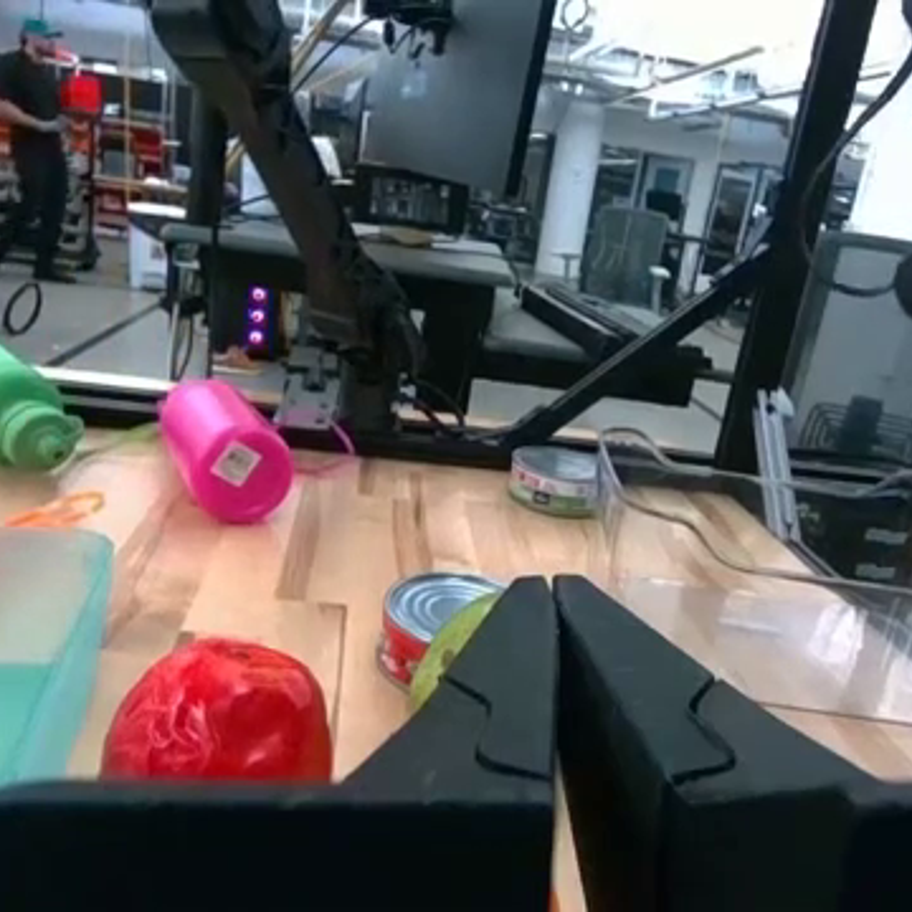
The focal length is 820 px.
Is the right half of the image free of the apple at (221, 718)?
Answer: Yes.
A laser rangefinder at the camera fires one pulse that strikes both the pink bottle at (231, 454) and the apple. Does the reflection off the pink bottle at (231, 454) come back later?
Answer: Yes.
Rotating the picture 90 degrees counterclockwise, which would sit farther right, the apple or the pink bottle at (231, 454)?
Answer: The apple.
